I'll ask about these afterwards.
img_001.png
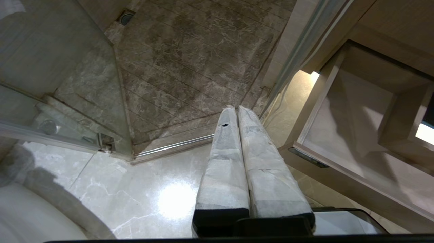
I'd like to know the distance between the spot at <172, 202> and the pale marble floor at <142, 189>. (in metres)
0.124m
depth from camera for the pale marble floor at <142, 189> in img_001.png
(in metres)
0.849m
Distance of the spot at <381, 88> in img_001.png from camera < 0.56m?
no
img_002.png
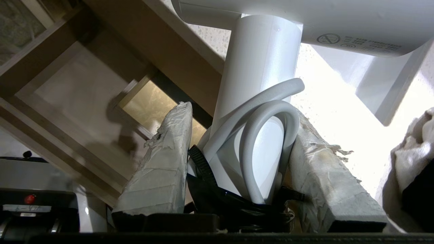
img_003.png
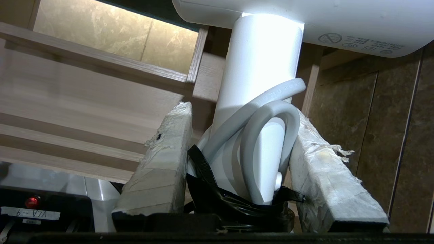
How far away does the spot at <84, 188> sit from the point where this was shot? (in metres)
0.505m
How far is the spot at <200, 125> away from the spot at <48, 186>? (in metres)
0.364m
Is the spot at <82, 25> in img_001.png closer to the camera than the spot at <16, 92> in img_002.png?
no
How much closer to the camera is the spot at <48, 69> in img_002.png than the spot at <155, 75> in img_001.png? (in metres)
0.284m
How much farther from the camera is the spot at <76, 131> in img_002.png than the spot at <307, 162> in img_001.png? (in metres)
0.118m
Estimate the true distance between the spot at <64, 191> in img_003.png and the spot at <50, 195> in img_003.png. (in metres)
0.027m
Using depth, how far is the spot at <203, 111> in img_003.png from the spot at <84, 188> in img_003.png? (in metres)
0.329m
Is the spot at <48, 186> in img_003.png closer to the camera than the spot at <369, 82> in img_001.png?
yes
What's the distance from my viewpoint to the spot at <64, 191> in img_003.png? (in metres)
0.491m
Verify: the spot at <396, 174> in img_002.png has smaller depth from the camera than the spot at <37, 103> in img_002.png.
yes
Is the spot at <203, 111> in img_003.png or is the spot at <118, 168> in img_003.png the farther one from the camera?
the spot at <203, 111> in img_003.png
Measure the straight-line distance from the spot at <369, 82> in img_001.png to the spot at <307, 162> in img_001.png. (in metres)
0.388m
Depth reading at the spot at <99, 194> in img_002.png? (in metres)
0.621m
